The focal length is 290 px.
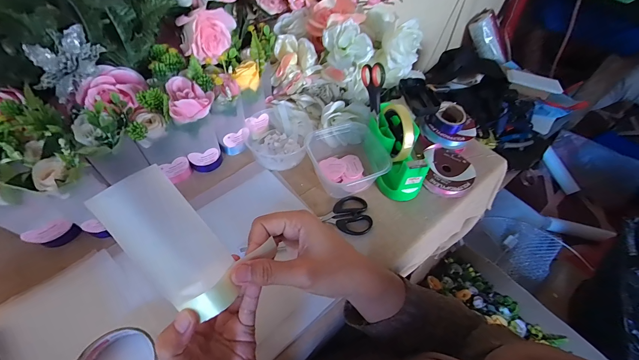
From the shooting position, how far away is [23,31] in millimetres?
327

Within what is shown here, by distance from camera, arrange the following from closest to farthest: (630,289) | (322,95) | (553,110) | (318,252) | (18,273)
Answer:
(318,252)
(18,273)
(322,95)
(630,289)
(553,110)

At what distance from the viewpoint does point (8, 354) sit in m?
0.316

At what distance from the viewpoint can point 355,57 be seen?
0.484 m

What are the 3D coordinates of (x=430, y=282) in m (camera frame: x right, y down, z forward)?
(0.326, 0.298, 0.830)

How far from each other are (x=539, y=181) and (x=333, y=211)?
1.282m

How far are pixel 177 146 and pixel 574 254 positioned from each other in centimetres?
118.3

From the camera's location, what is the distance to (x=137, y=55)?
1.296 feet

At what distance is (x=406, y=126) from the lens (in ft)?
1.405

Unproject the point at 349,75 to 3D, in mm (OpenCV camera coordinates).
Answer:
(57, -194, 530)

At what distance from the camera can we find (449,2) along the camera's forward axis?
1.034 m

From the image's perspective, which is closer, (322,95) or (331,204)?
(331,204)

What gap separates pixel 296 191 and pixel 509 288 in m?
0.691

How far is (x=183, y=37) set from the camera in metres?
0.395

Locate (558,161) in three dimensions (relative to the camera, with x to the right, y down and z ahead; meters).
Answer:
(1.059, -0.083, 1.240)

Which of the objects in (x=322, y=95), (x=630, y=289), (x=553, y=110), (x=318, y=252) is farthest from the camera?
(x=553, y=110)

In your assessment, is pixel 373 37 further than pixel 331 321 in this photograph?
Yes

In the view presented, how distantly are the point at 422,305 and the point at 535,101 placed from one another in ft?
3.443

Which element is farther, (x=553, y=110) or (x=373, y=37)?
(x=553, y=110)

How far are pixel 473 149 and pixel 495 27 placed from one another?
964mm

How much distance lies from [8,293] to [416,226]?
1.769ft

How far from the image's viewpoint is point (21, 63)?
0.344 m

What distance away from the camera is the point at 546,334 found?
73.2cm
